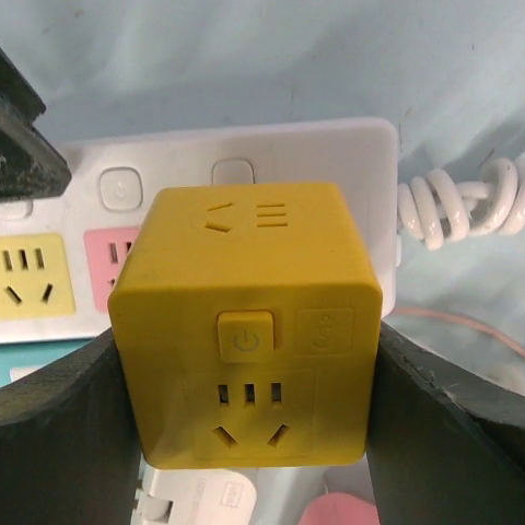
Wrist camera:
Can you estimate how wide the yellow cube adapter actually is? Measure in cm. Roughly is fine. Don't use digits.
Answer:
Six centimetres
In three-dimensional space, how far apart are the white power strip @ x=12, y=289 and the yellow cube adapter @ x=244, y=303? Measure in cm. Roughly is fine. Don't use digits.
Answer:
Twelve centimetres
Could you figure out which of the yellow cube adapter and the white power strip @ x=12, y=289 is farther away?
Answer:
The white power strip
